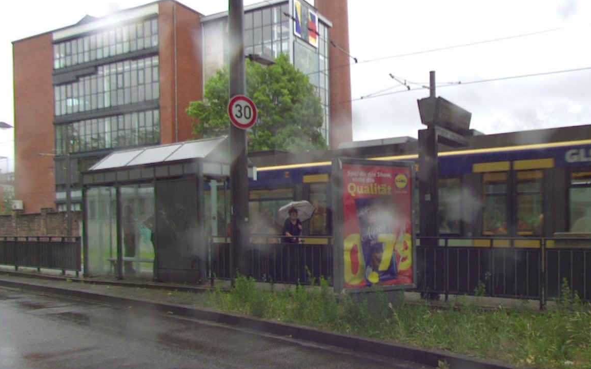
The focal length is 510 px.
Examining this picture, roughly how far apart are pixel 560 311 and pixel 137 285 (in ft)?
28.8

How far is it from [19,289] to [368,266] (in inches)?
417

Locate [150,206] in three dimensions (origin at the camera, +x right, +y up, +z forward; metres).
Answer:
(-3.19, -0.49, 11.84)

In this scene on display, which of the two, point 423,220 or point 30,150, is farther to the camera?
point 30,150

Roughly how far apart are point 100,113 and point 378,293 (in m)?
40.7

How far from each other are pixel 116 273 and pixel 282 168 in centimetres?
494

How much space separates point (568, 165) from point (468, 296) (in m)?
4.21

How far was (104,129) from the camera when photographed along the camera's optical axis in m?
43.2

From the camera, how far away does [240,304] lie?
8779mm

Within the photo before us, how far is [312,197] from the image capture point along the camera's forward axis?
1234 cm

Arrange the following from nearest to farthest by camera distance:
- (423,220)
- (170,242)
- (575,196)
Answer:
1. (423,220)
2. (575,196)
3. (170,242)

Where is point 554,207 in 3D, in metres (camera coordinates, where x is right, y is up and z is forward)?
(4.81, -0.40, 9.06)

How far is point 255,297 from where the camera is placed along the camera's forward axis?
311 inches

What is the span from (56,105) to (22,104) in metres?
4.35

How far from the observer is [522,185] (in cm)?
939

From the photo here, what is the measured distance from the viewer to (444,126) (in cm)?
846

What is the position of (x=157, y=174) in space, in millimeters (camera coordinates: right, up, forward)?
(-2972, 189, 11585)

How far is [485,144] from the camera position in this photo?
10073 mm

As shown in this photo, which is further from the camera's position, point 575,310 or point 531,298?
point 531,298

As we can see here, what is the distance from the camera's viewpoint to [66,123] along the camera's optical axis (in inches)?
1786

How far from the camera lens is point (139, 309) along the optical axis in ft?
31.9

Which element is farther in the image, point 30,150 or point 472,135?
point 30,150

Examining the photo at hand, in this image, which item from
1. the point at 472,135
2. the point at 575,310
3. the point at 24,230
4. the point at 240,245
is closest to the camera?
the point at 575,310
